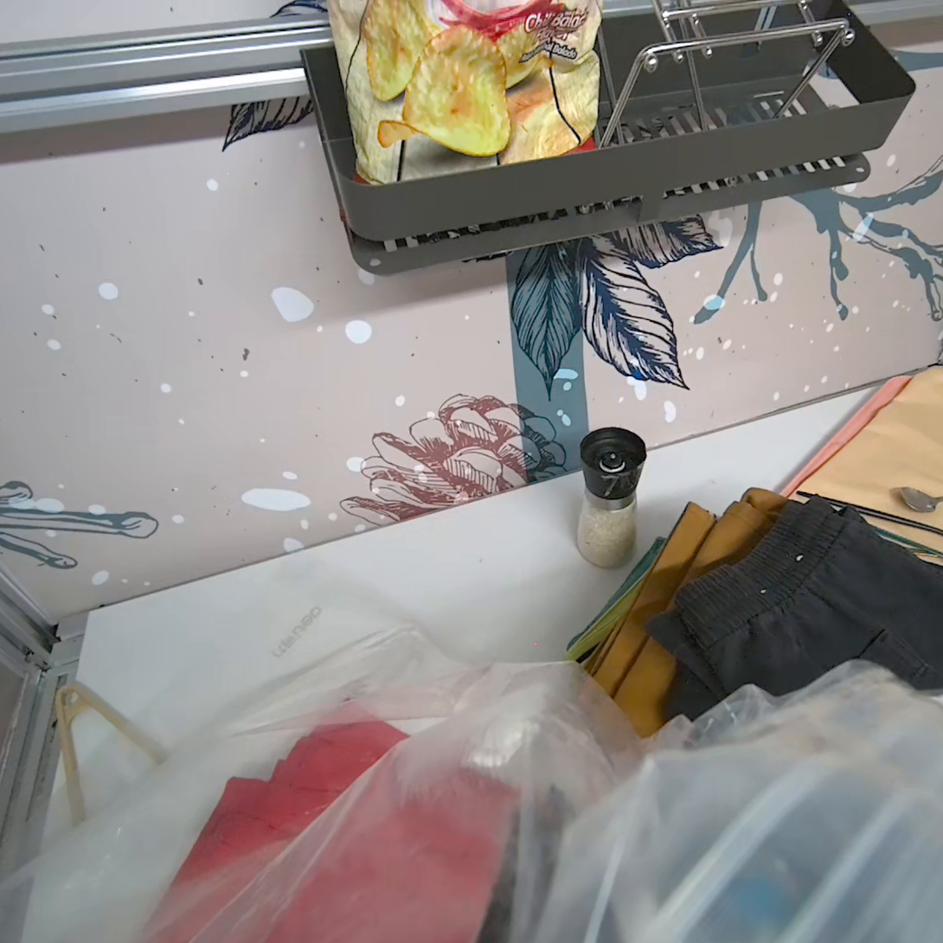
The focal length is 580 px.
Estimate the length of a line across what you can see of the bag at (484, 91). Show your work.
True size ~ 15.5 cm
Opposite edges: (346, 91), (598, 91)
Size in pixels = 598 - 346 = 252 px
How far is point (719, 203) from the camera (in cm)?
42.2
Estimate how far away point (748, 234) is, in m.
0.653
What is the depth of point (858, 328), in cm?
79.6
